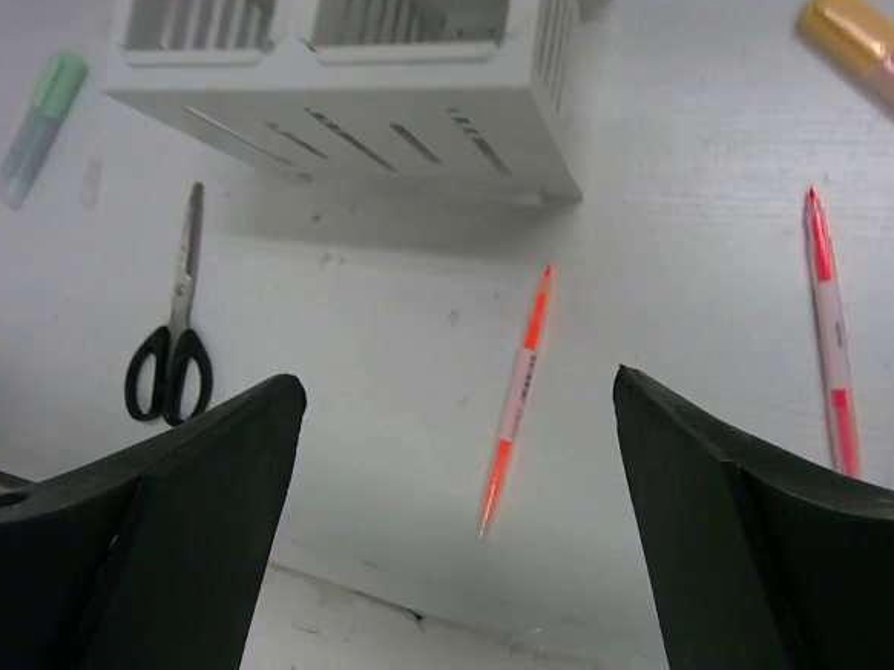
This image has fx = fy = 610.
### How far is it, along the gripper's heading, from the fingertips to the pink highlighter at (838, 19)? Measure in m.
~0.194 m.

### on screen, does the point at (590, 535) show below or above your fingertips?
Below.

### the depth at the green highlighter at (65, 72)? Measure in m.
~0.428 m.

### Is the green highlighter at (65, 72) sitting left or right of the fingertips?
Left.

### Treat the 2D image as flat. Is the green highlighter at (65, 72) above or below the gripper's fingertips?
Above.

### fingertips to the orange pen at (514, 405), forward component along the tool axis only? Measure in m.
~0.082 m.

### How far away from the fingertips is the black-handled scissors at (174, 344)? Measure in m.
~0.304 m.

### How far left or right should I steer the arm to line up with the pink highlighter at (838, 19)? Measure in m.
Right by 0.170 m.

